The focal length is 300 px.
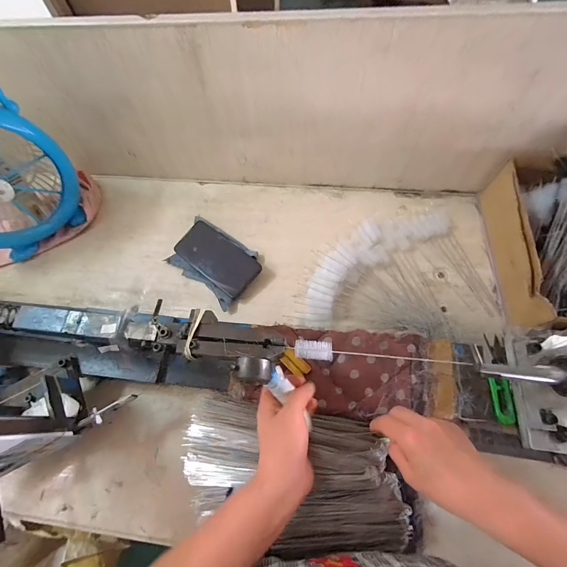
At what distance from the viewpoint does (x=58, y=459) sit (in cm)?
40.8

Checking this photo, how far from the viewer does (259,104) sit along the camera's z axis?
475mm

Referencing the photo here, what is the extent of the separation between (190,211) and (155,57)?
0.244 meters

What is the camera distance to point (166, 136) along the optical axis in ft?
1.777

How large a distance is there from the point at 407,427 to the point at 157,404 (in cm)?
35.2

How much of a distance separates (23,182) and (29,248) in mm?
127

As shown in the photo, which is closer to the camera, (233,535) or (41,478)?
(233,535)

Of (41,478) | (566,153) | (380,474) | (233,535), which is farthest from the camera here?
(566,153)

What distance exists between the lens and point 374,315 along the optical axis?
0.488m

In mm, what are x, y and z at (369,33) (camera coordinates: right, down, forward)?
(105, -304, 379)

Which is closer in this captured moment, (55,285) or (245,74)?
(245,74)

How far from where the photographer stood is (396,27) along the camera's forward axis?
373mm

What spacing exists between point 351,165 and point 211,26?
0.299m

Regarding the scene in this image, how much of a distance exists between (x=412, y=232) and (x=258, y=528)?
0.494m

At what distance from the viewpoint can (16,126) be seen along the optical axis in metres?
0.447

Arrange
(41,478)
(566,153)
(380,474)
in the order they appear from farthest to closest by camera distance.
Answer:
(566,153)
(41,478)
(380,474)

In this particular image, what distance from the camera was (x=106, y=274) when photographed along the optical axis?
53.8cm

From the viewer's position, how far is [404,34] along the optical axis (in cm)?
37.7

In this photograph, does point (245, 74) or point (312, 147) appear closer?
point (245, 74)

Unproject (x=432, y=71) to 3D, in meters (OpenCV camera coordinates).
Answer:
(0.196, -0.280, 0.410)

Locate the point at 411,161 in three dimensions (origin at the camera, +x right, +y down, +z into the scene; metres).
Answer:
(0.230, -0.216, 0.548)

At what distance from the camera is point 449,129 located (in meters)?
0.492

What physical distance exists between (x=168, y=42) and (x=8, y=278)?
498 millimetres
